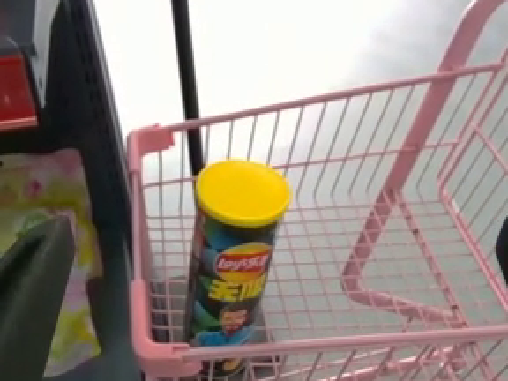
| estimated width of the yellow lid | 6.6 centimetres |
